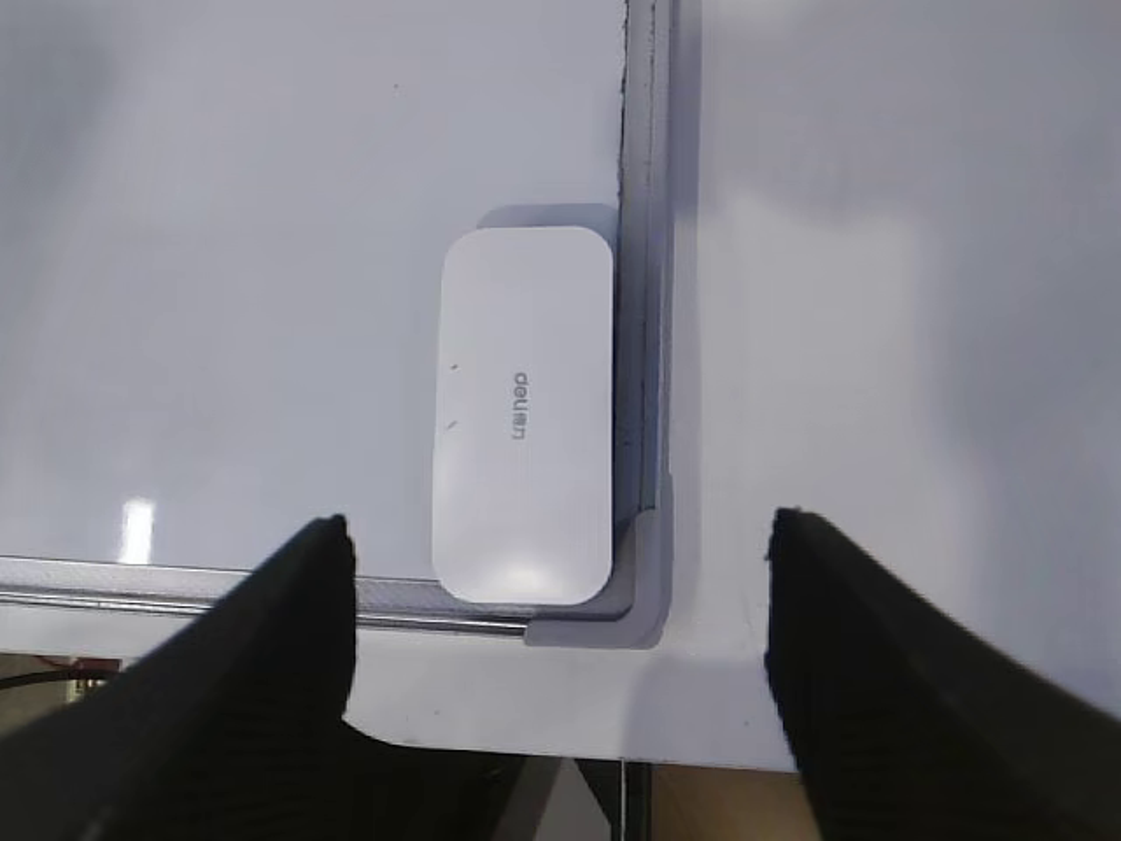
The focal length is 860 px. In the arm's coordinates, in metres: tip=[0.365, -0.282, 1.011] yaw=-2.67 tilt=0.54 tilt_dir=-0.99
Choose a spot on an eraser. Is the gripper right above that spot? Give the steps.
Eraser: at (526, 416)
Going straight down, the gripper lands at: (580, 521)
Error right in the image ≈ -0.018 m
Error up in the image ≈ 0.036 m
Image right, in the arm's axes = (cos(yaw), sin(yaw)) = (cos(-2.67), sin(-2.67)) = (-0.891, -0.454)
Image up, in the arm's axes = (-sin(yaw), cos(yaw)) = (0.454, -0.891)
Move = error right × image right + error up × image up = -0.018 × (-0.891, -0.454) + 0.036 × (0.454, -0.891) = (0.032, -0.024) m
Goal = tip + move = (0.365, -0.282) + (0.032, -0.024) = (0.397, -0.306) m
Distance to move = √(0.032² + (-0.024)²) = 0.040 m
Lined up (within 0.02 m)? 0.040 ≥ 0.02, so no
